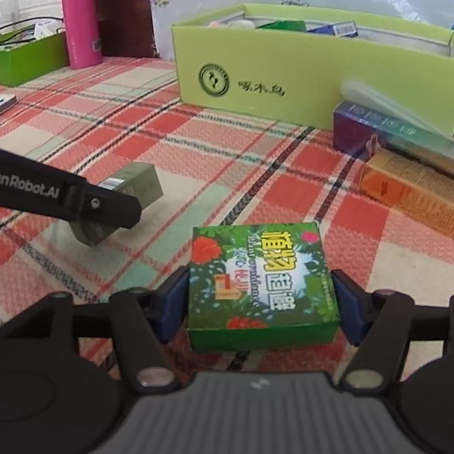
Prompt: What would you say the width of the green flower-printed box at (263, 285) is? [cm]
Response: Around 5 cm

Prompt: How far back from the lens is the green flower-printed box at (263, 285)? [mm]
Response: Around 125 mm

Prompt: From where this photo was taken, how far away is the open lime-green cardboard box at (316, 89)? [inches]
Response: Around 12 in

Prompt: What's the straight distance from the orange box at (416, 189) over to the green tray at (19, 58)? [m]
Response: Around 0.63 m

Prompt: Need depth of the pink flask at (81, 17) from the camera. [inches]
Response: Around 20 in

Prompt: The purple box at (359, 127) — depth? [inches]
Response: Around 10 in

